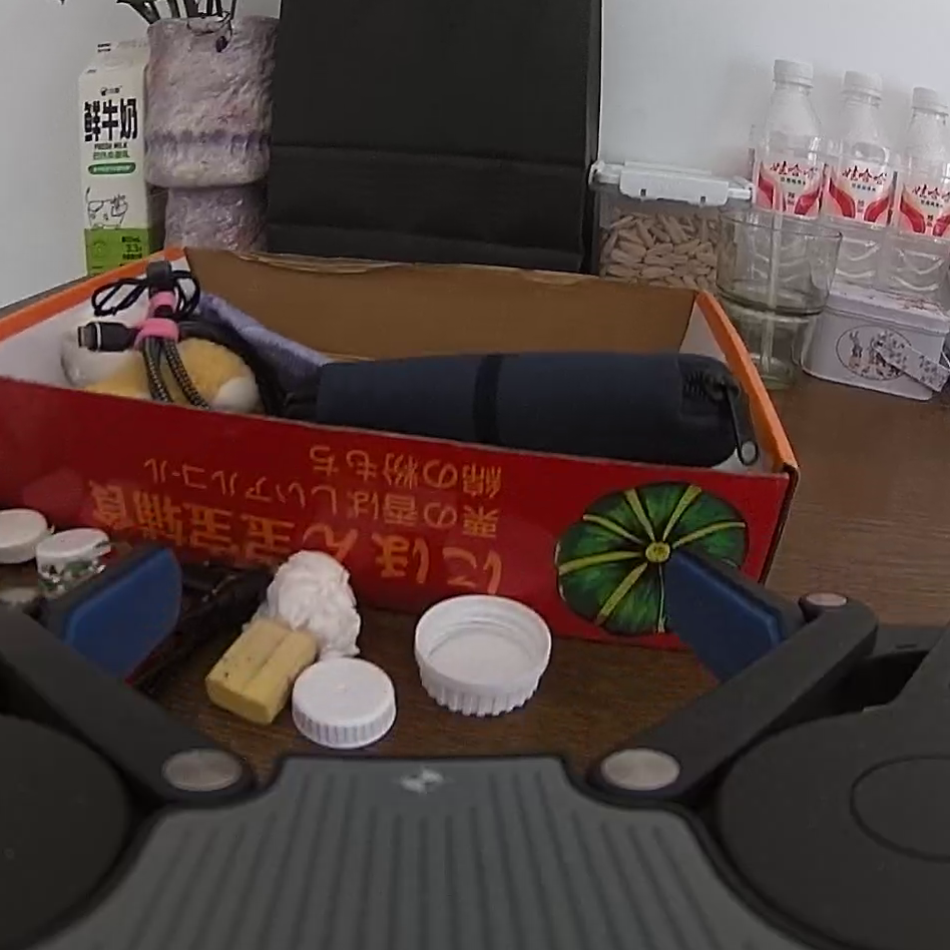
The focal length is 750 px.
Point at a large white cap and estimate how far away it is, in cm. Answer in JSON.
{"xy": [484, 654], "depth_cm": 21.1}
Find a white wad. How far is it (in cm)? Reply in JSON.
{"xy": [319, 604], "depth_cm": 22.3}
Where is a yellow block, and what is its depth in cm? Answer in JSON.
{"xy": [264, 664], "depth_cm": 20.6}
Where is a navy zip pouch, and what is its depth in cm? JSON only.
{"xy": [524, 409], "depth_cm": 20.6}
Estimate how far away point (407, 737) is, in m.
0.197
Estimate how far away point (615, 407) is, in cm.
19.8
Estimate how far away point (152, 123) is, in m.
0.599
